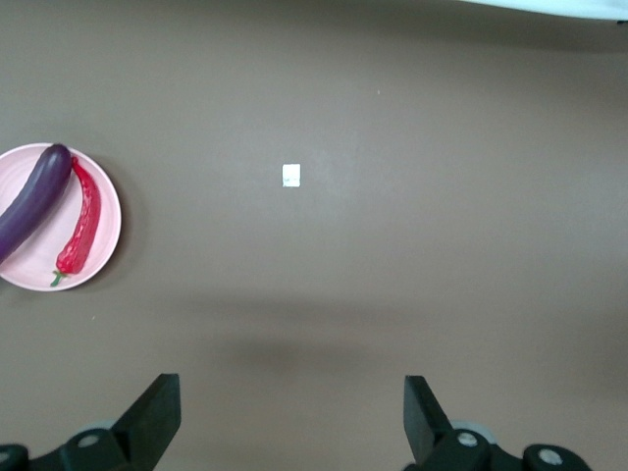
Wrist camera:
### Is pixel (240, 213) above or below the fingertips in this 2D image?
Above

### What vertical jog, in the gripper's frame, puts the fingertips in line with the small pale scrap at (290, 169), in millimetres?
129 mm up

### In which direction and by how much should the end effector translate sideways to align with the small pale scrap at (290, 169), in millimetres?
27 mm to the left

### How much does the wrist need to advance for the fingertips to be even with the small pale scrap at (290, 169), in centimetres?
About 38.9 cm

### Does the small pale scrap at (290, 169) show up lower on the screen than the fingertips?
No

